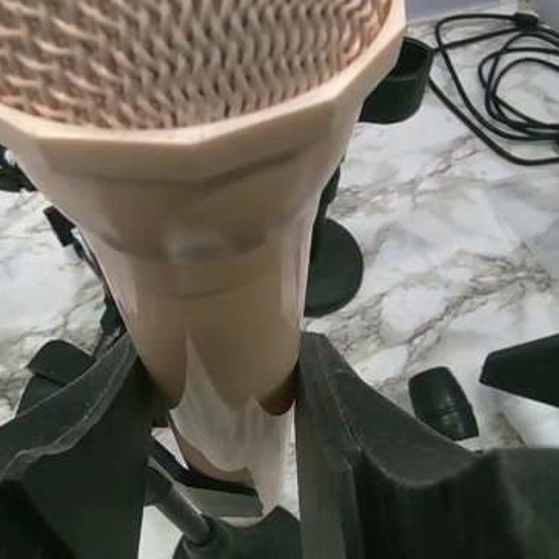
pale pink microphone pixel:
165,79
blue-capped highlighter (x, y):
Can't see any blue-capped highlighter
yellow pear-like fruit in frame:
N
